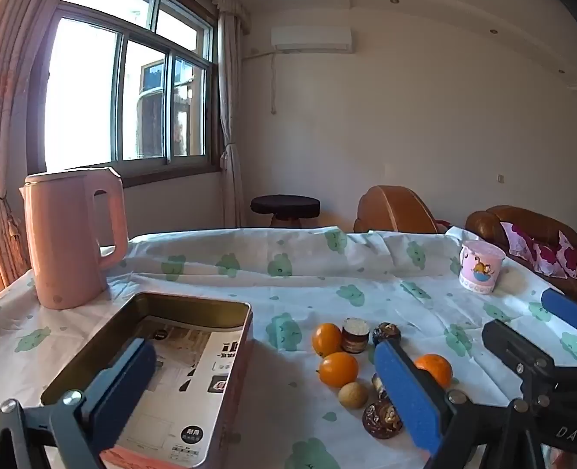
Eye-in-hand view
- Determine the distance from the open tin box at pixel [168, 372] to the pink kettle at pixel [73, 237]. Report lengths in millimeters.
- 264 mm
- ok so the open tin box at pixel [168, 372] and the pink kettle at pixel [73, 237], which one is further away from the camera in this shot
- The pink kettle is the farther one.
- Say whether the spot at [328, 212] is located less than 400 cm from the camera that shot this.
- Yes
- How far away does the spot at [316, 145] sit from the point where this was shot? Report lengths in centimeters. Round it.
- Maybe 248 cm.
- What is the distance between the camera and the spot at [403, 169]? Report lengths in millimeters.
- I'd say 2372 mm.
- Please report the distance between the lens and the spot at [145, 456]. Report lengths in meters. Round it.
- Maybe 0.09 m.
